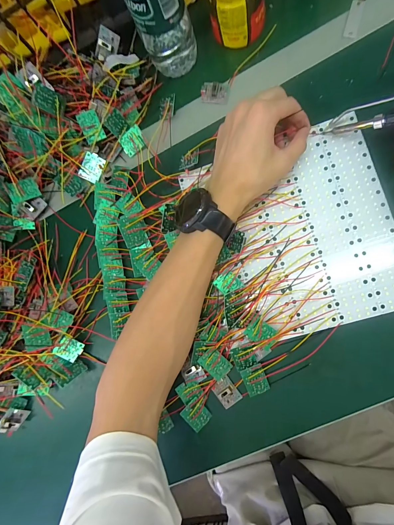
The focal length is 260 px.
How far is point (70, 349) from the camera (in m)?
0.343
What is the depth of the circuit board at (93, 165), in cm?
35.9
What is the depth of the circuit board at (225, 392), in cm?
32.0
